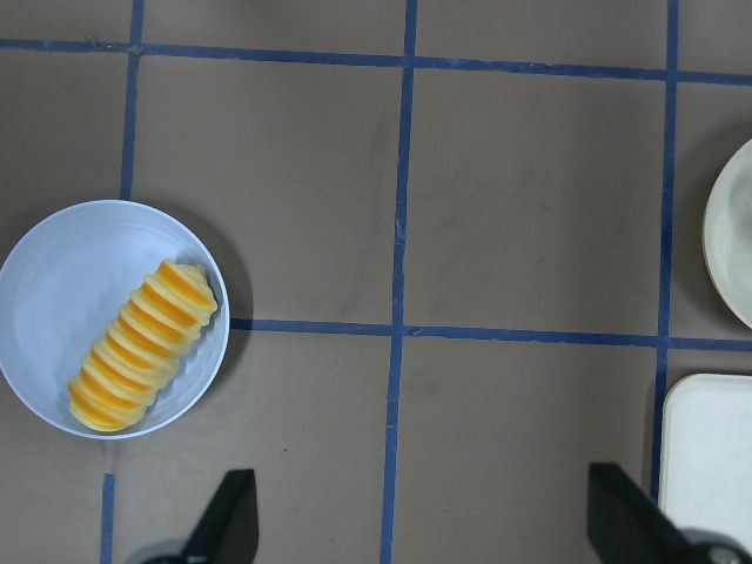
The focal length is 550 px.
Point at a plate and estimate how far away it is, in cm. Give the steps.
Position in the image: (74, 269)
Endpoints: (114, 200), (114, 438)
Size in the image = 438 − 200 = 238 px
True size ≈ 20.1 cm
Depth = focal length × true size / size in the image = 550 × 20.1 / 238 = 46.4 cm
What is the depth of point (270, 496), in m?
0.483
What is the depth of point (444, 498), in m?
0.485
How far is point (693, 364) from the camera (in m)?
0.491
